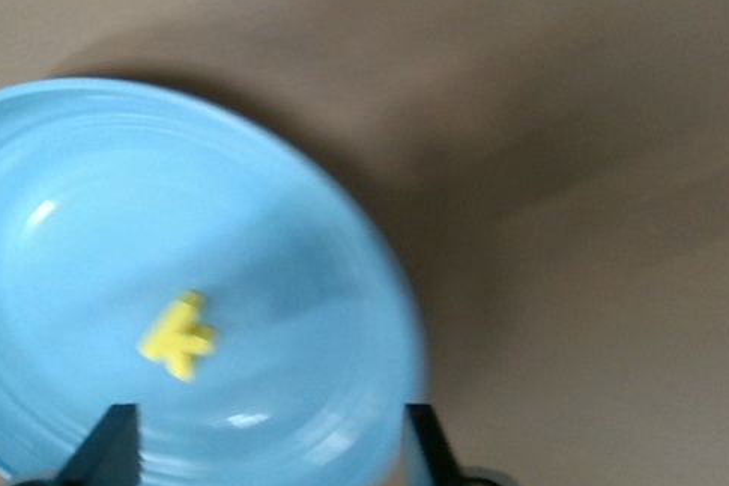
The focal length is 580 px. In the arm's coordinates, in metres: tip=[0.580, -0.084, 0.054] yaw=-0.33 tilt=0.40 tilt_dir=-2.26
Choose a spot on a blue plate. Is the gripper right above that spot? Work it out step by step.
Blue plate: at (51, 214)
Going straight down, the gripper lands at: (299, 320)
Gap right in the image ≈ -0.089 m
Gap up in the image ≈ 0.036 m
Image right, in the arm's axes = (cos(yaw), sin(yaw)) = (cos(-0.33), sin(-0.33)) = (0.946, -0.324)
Image up, in the arm's axes = (-sin(yaw), cos(yaw)) = (0.324, 0.946)
Move = gap right · image right + gap up · image up = -0.089 · (0.946, -0.324) + 0.036 · (0.324, 0.946) = (-0.073, 0.063) m
Target = tip + move = (0.580, -0.084) + (-0.073, 0.063) = (0.507, -0.021) m
Length of the move = √((-0.073)² + 0.063²) = 0.096 m
Lined up (within 0.02 m)? 0.096 ≥ 0.02, so no
